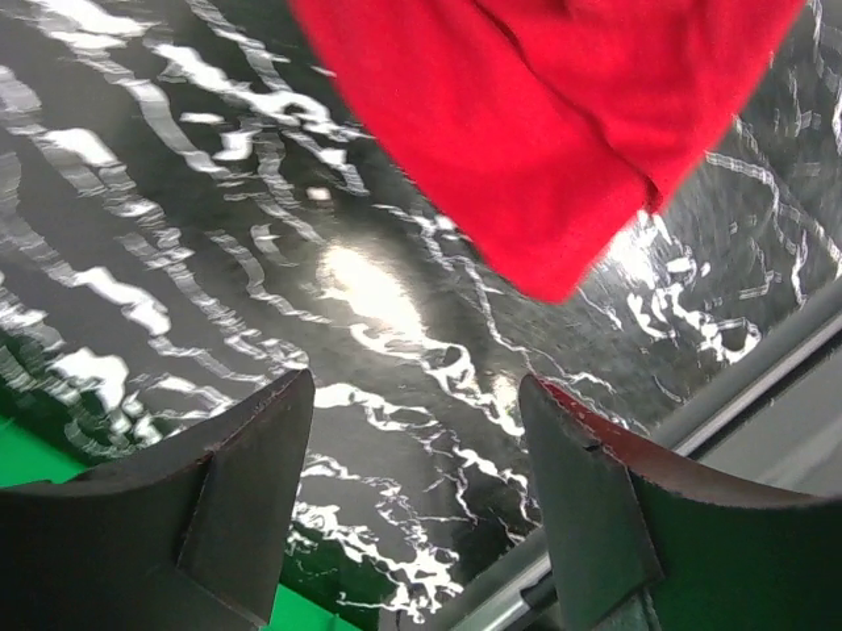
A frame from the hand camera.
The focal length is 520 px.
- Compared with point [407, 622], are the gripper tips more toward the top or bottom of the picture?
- top
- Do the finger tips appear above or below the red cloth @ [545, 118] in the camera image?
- below
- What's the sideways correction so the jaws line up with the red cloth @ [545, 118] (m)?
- right: 0.064 meters
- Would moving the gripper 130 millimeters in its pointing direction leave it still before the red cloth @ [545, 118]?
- yes
